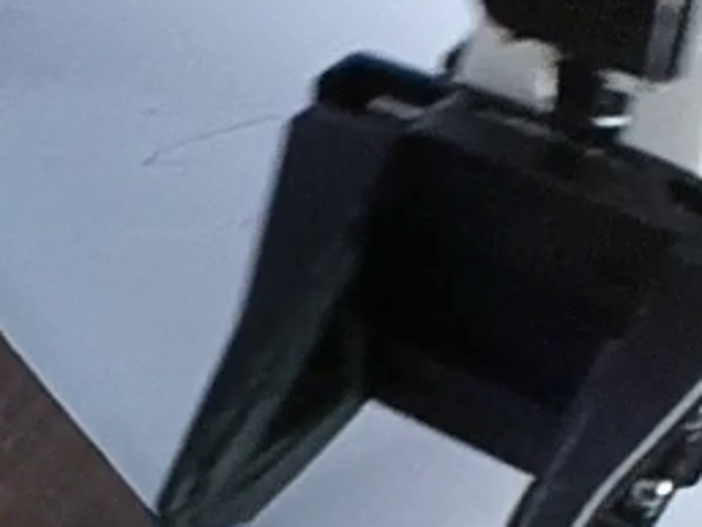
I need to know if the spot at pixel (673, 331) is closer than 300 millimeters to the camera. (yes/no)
yes
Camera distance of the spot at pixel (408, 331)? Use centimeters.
18.8 centimeters
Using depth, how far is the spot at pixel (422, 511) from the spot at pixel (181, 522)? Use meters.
0.567 meters
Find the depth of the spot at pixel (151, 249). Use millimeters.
610 millimeters
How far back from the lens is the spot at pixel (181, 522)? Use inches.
4.9 inches
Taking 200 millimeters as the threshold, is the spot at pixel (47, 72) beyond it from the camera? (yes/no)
yes
